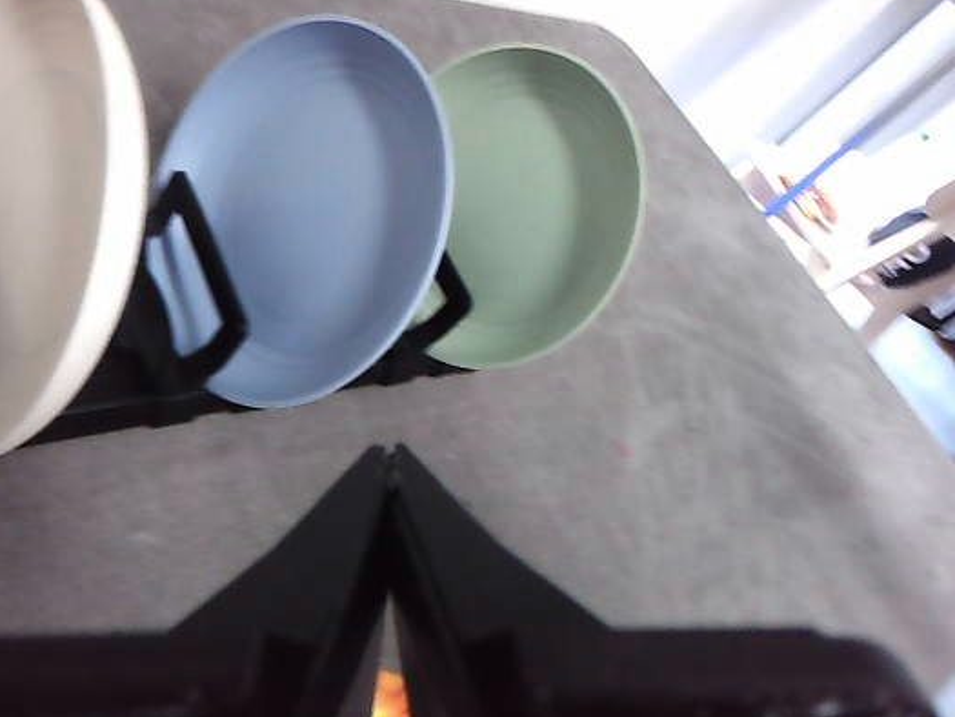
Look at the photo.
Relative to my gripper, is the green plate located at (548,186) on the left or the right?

Right, judging by the image.

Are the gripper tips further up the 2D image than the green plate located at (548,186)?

No.

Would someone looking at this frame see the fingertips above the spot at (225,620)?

Yes.

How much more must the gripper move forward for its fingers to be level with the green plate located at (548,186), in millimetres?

That'd be 397 millimetres.

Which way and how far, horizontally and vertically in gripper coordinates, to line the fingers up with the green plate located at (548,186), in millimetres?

It's 99 millimetres to the right and 39 millimetres down in the gripper's frame.

